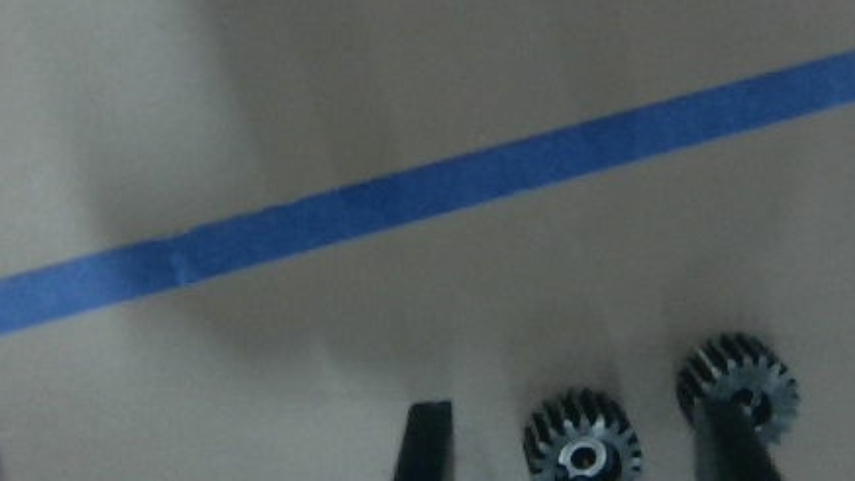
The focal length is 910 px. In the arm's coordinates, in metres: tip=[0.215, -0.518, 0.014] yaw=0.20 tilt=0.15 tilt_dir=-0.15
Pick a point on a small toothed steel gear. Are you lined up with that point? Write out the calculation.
Small toothed steel gear: at (583, 452)
Where the gripper would land: (557, 413)
Error right in the image ≈ 0.005 m
Error up in the image ≈ -0.009 m
Image right, in the arm's axes = (cos(yaw), sin(yaw)) = (cos(0.20), sin(0.20)) = (0.980, 0.199)
Image up, in the arm's axes = (-sin(yaw), cos(yaw)) = (-0.199, 0.980)
Move = error right · image right + error up · image up = 0.005 · (0.980, 0.199) + (-0.009) · (-0.199, 0.980) = (0.007, -0.008) m
Goal = tip + move = (0.215, -0.518) + (0.007, -0.008) = (0.222, -0.526) m
Length of the move = √(0.007² + (-0.008)²) = 0.011 m
Lined up (within 0.02 m)? 0.011 < 0.02, so yes
